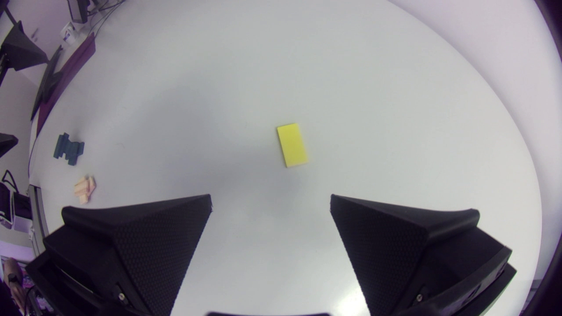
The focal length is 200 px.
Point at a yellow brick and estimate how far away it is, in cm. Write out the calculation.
Pixel: (292, 145)
Endpoints: (280, 148), (303, 141)
Apparent size = √((303 − 280)² + (148 − 141)²) = 24 px
Physical size ≈ 2.3 cm
Depth = focal length × physical size ÷ apparent size = 200 × 2.3 ÷ 24 = 19.2 cm
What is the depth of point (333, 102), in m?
0.212
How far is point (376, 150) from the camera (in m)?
0.190
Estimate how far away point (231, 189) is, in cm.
18.9
